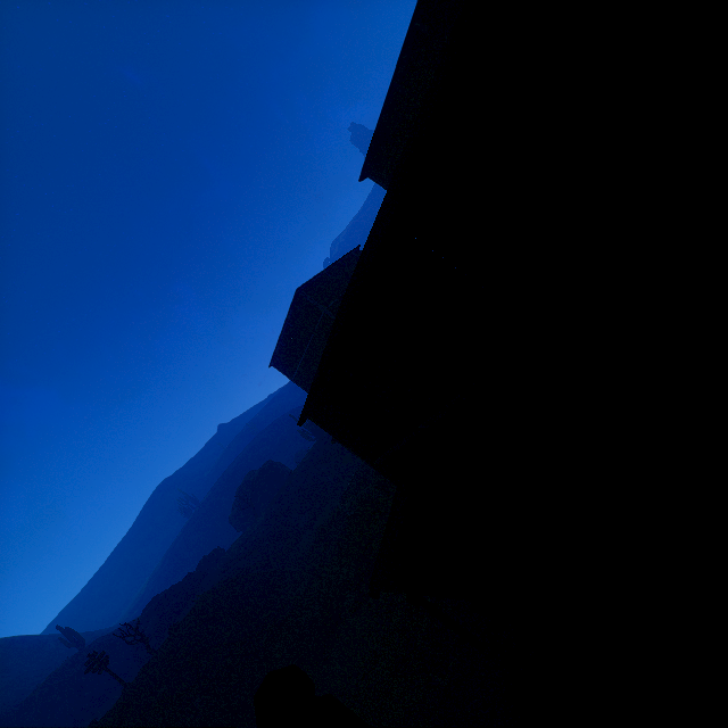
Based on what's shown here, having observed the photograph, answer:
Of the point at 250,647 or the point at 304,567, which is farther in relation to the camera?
the point at 304,567

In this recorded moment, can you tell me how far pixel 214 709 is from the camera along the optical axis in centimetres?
1728

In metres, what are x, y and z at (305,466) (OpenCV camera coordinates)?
(-7.22, 12.69, 44.88)

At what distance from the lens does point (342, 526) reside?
81.4 ft

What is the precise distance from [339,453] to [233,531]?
3675 centimetres

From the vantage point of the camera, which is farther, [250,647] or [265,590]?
[265,590]

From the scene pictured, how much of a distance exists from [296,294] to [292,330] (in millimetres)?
3093

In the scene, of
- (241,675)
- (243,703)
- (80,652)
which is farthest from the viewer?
(80,652)

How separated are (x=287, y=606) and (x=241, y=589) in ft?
21.8

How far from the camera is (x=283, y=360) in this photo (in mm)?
27562

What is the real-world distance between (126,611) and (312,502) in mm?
67040

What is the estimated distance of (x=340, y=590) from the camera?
1819 centimetres

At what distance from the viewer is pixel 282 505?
42000 mm

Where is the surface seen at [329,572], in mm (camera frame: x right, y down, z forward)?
(-1924, 11576, 20188)

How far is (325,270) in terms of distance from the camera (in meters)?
25.0

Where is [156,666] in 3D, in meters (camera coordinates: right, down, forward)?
(-12.63, 18.37, 22.14)

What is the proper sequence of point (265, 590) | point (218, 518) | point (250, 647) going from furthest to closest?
point (218, 518), point (265, 590), point (250, 647)

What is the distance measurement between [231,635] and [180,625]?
6.53 metres

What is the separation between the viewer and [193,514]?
246 feet

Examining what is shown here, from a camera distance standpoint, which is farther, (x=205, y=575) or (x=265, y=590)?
(x=205, y=575)

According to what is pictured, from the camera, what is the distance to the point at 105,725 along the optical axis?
19641mm

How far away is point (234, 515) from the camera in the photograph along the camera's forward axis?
54219 millimetres

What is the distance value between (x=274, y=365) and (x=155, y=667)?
66.2 feet
